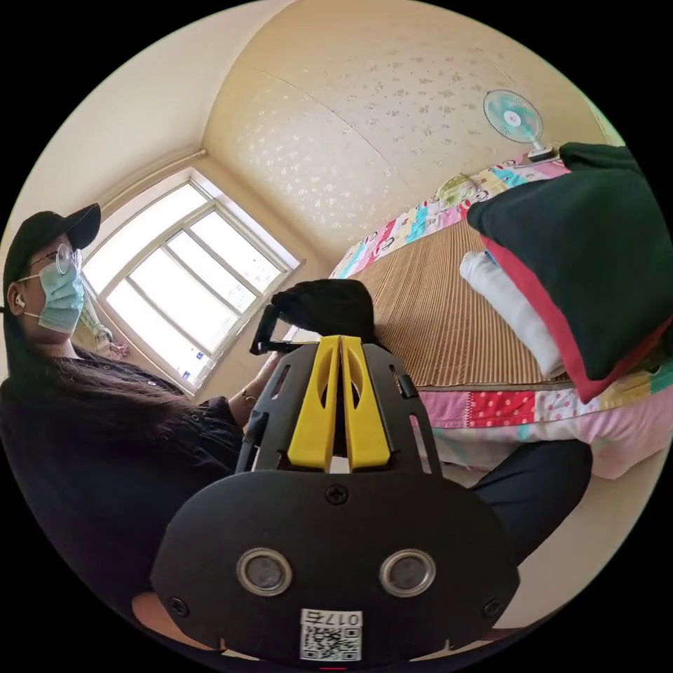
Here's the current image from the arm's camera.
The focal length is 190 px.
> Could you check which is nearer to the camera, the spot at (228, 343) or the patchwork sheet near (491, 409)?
patchwork sheet near (491, 409)
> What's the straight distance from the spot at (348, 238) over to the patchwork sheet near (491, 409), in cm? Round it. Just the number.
196
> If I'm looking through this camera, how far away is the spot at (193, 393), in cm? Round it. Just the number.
133
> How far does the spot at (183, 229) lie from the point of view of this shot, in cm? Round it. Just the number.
145
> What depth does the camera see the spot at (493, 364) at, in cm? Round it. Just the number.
25
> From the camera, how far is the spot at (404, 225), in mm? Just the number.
1122
